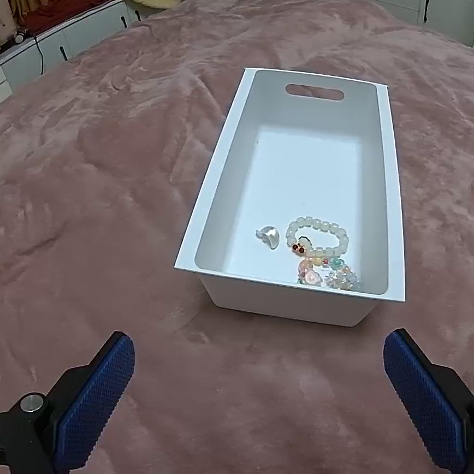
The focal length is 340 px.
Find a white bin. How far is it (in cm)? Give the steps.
Position in the image: (391, 194)
Endpoints: (202, 182), (401, 210)
Size in the image = sqrt((401 - 202)^2 + (210 - 182)^2) = 201 px
True size ≈ 18.2 cm
Depth = focal length * true size / size in the image = 340 * 18.2 / 201 = 30.8 cm
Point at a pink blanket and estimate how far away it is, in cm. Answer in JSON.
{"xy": [88, 206], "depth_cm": 41.1}
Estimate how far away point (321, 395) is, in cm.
28.6
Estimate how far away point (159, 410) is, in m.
0.285
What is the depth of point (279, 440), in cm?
26.6
